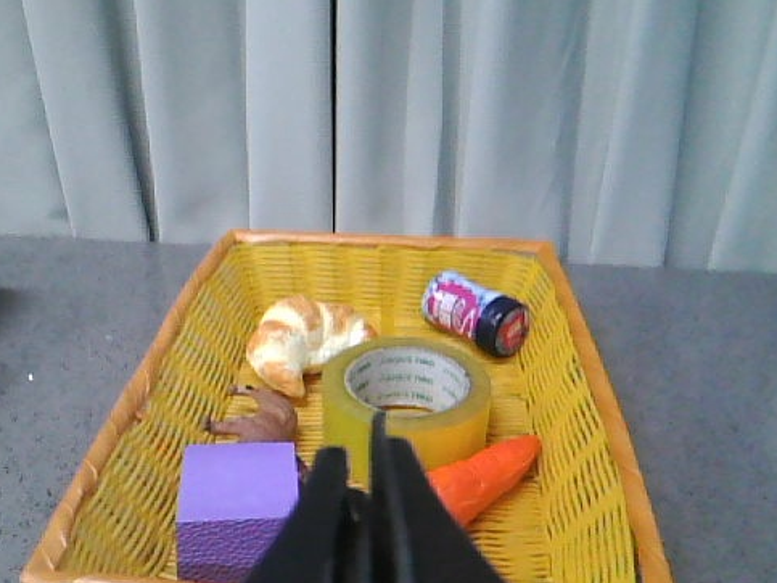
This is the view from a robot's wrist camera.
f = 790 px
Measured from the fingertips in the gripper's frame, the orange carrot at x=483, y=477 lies 7.2 cm right, 19.2 cm down and 29.3 cm forward.
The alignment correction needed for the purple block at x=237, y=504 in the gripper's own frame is 6.0 cm left and 16.4 cm down.
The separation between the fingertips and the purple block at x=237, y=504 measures 28.7 cm.
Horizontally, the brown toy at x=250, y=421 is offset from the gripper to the left.
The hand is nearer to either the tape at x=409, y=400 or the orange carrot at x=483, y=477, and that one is the orange carrot.
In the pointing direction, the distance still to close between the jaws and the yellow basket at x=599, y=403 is 32.3 cm.
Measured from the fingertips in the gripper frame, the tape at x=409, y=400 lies 3.6 cm right, 20.1 cm down and 40.0 cm forward.
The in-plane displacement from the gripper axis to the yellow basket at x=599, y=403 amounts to 14.3 cm right and 16.0 cm down.
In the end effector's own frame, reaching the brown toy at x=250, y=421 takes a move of 6.9 cm left, 18.5 cm down and 34.3 cm forward.
